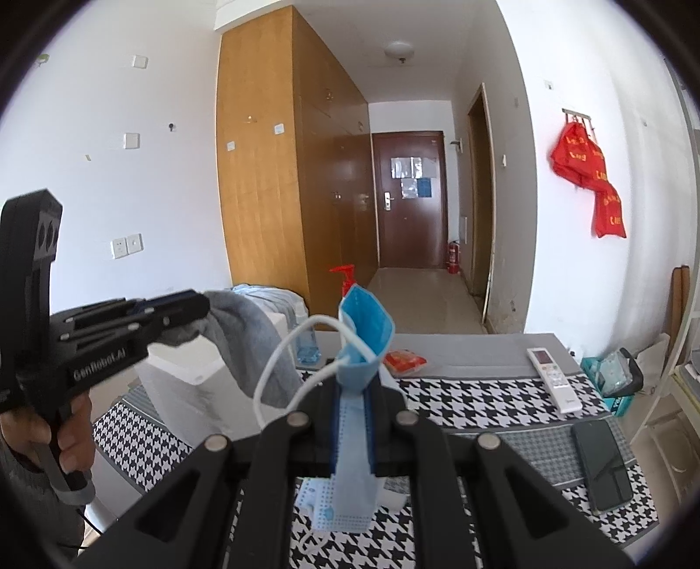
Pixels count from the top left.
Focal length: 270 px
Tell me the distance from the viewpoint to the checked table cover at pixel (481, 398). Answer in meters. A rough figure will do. 0.38 meters
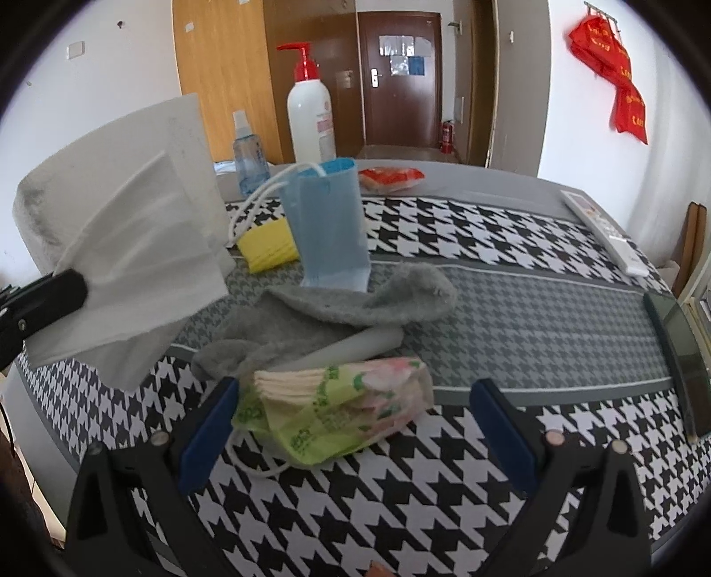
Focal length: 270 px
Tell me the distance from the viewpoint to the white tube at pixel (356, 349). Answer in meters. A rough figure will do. 0.13 meters
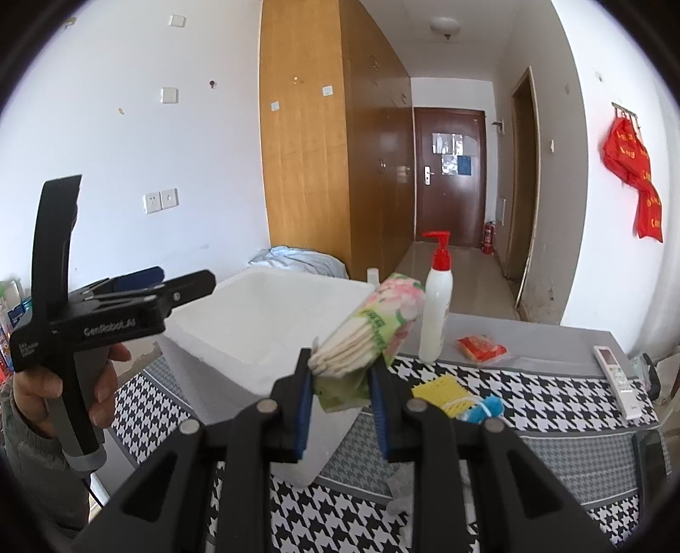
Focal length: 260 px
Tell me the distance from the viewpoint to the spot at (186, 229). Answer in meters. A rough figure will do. 1.09 meters
